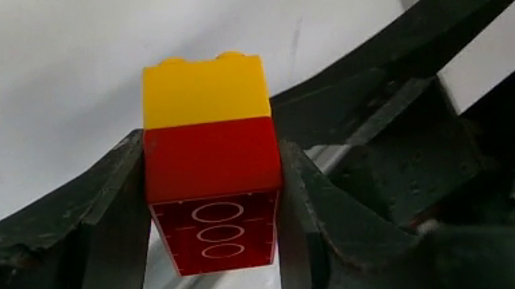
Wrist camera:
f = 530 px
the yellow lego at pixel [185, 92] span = 0.031 m
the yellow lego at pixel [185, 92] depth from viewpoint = 0.134 m
